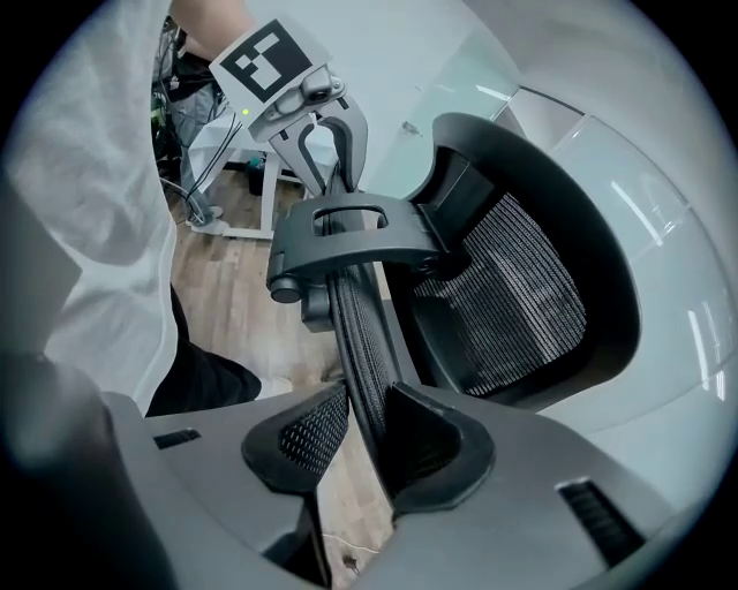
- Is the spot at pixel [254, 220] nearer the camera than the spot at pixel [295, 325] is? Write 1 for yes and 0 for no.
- 0
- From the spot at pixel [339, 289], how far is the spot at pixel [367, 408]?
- About 73 millimeters, straight-line.
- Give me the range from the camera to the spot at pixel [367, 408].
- About 87 millimeters from the camera.
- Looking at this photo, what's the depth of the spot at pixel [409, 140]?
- It's 1424 millimeters away.
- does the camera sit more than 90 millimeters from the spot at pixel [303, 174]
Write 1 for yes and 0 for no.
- 1
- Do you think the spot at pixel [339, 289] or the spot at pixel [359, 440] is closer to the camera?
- Pretty sure it's the spot at pixel [339, 289].
